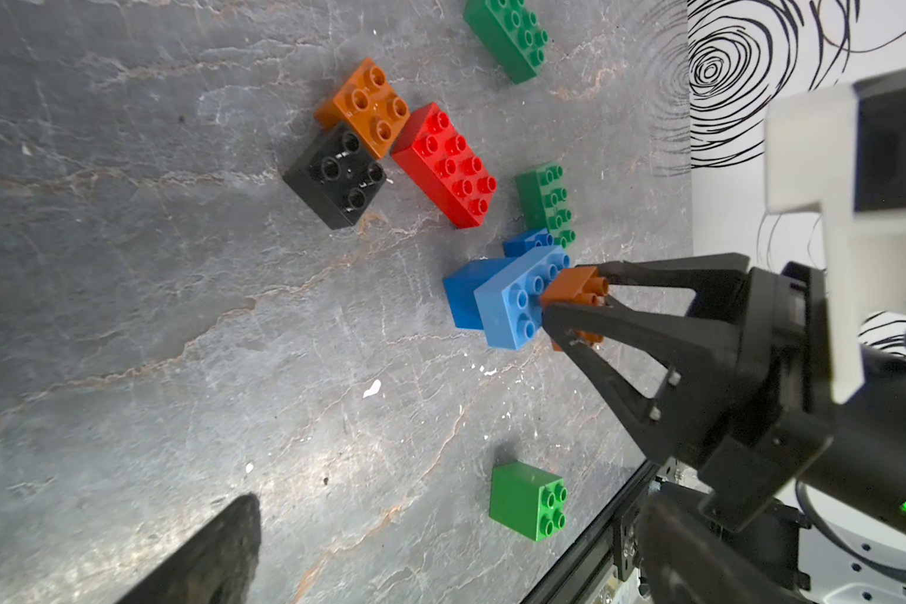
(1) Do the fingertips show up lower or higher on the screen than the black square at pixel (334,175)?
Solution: lower
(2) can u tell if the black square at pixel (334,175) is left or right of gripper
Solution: left
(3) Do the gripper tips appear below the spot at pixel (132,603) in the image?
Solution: no
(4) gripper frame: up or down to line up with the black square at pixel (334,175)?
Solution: up
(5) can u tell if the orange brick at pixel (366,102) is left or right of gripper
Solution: left
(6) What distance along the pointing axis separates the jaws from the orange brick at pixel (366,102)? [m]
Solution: 0.133 meters
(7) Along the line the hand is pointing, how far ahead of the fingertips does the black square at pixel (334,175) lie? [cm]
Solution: 10.8 centimeters
